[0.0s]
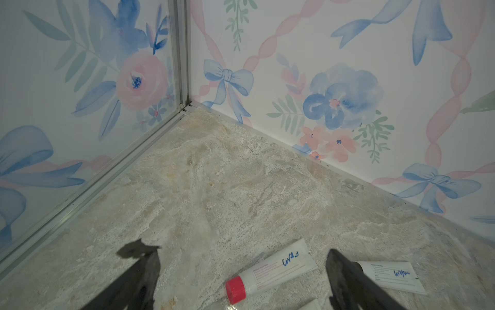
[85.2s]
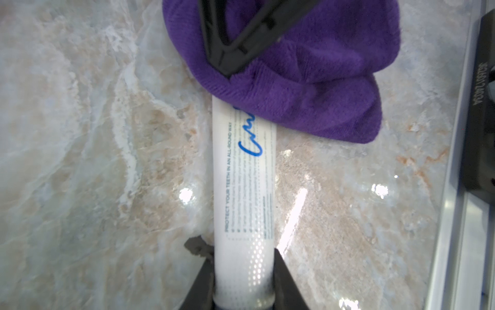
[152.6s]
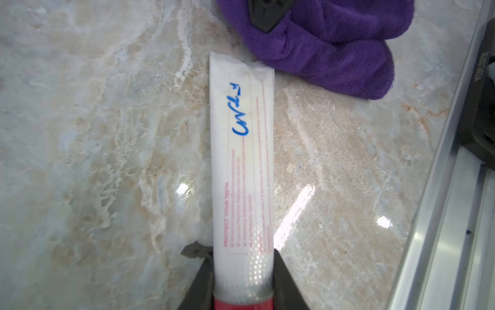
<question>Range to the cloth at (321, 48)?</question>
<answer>129 millimetres</answer>
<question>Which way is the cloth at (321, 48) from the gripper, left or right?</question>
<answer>right</answer>
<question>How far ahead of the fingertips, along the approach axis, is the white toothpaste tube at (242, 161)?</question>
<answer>23 millimetres</answer>
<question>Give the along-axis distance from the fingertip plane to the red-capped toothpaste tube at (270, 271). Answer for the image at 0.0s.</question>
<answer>95 millimetres</answer>
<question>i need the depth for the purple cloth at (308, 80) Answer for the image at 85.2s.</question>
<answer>106 millimetres</answer>
